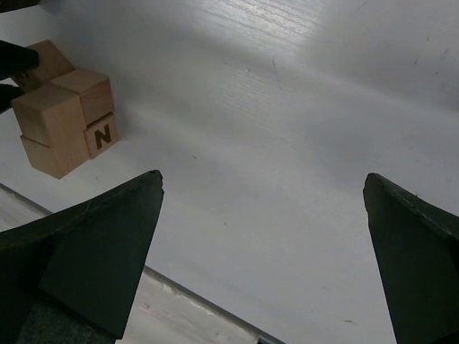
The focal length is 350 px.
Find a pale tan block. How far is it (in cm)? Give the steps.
Position in the image: (101, 135)
Edges: (87, 144), (115, 126)
Size in the image = √((115 - 87)² + (144 - 126)²) = 33 px
Physical size ≈ 2.7 cm
Depth = focal length × physical size / size in the image = 350 × 2.7 / 33 = 28.6 cm
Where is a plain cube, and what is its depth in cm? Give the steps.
Position in the image: (48, 112)
Edges: (40, 88), (60, 143)
Size in the image = √((60 - 40)² + (143 - 88)²) = 59 px
Physical size ≈ 4.1 cm
Depth = focal length × physical size / size in the image = 350 × 4.1 / 59 = 24.3 cm
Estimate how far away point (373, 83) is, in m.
0.191
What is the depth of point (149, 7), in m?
0.224
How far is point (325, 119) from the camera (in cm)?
21.4
